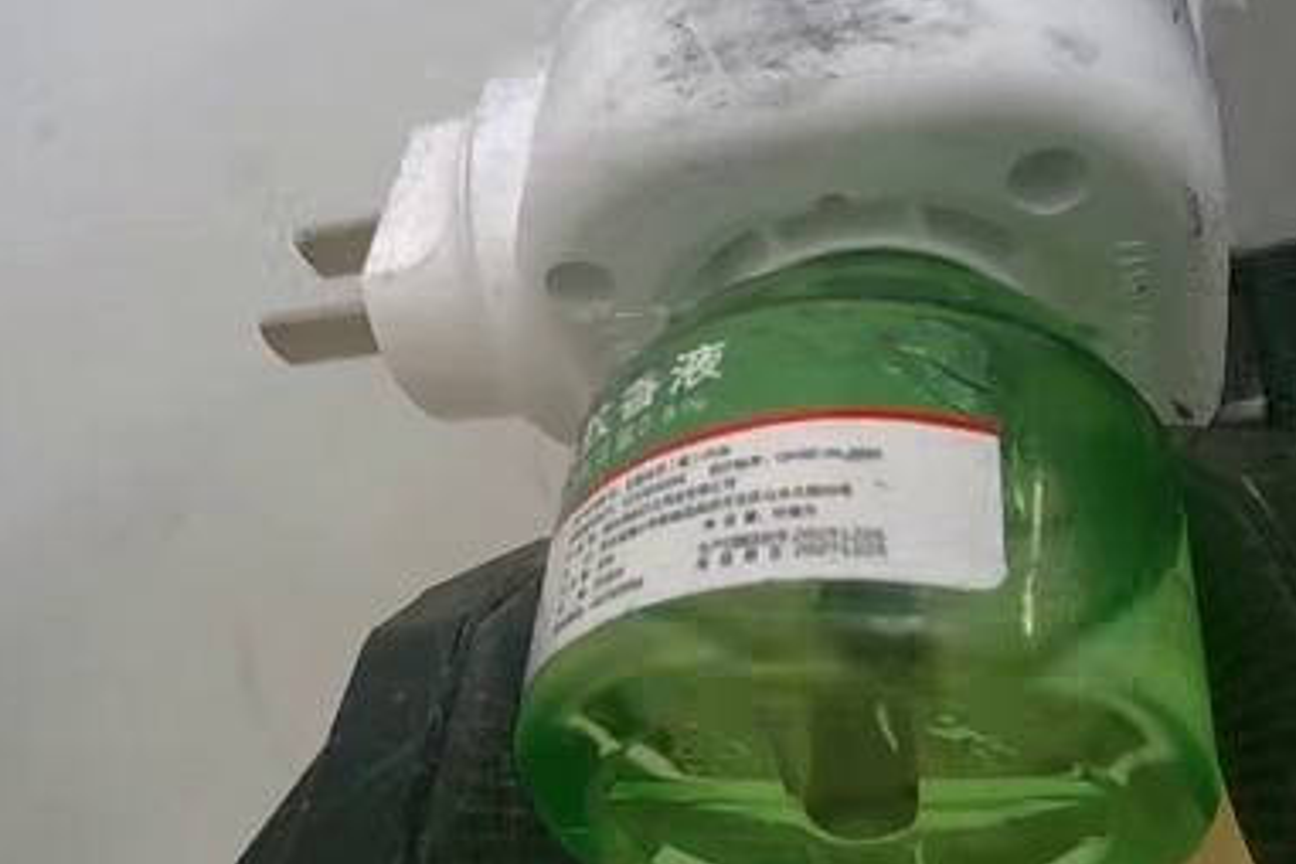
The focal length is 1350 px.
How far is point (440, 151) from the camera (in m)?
0.11
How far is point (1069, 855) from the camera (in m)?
0.08
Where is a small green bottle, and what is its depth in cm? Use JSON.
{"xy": [869, 671], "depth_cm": 6.6}
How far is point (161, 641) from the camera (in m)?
0.23
